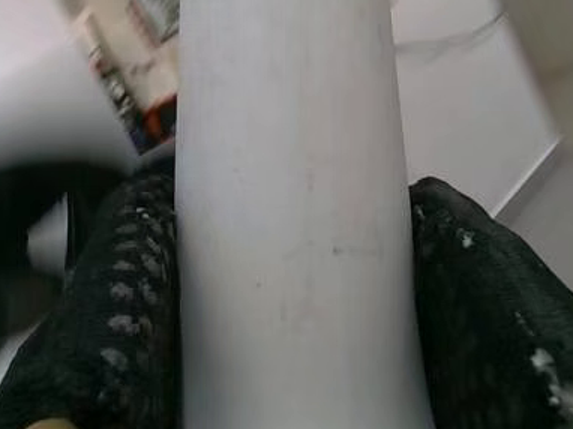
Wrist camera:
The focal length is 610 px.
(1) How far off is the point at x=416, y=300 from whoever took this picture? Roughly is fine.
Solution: Approximately 8 cm.
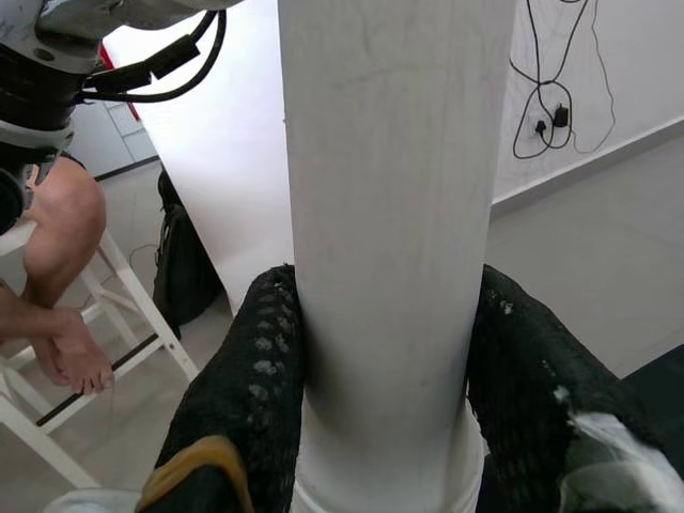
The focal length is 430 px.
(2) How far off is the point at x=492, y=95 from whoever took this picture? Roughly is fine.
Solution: Approximately 6 cm.
